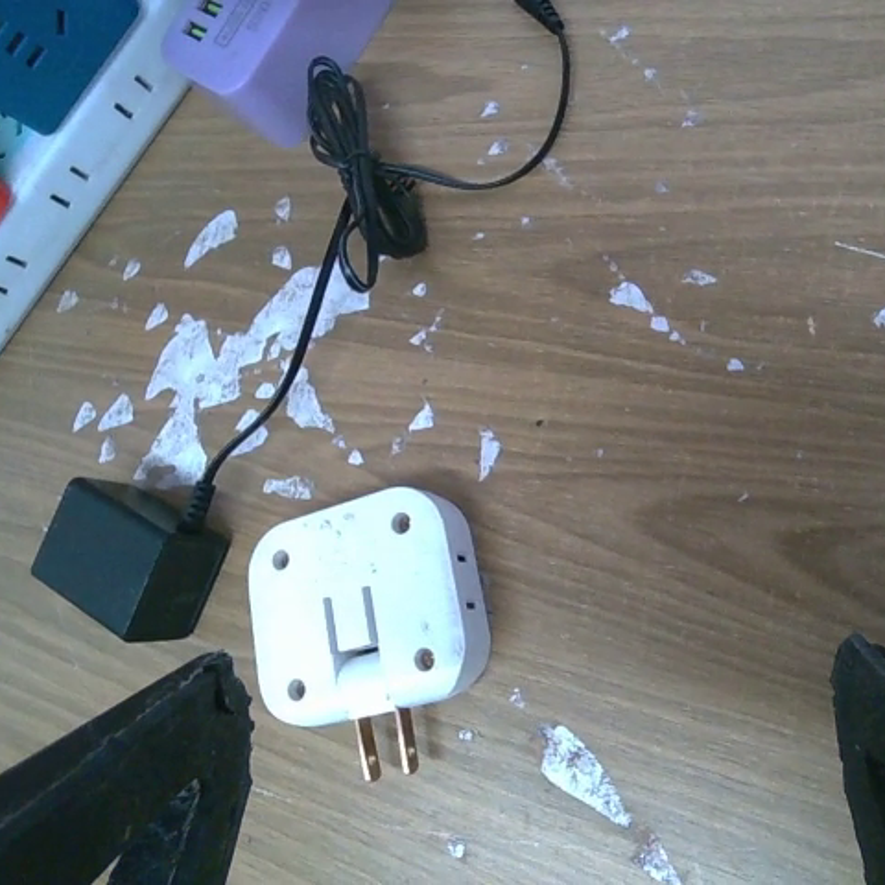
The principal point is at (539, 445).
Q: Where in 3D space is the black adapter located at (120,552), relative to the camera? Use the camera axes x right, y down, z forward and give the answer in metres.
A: (-0.124, 0.032, 0.212)
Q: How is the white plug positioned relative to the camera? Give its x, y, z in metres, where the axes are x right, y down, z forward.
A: (-0.046, 0.039, 0.193)
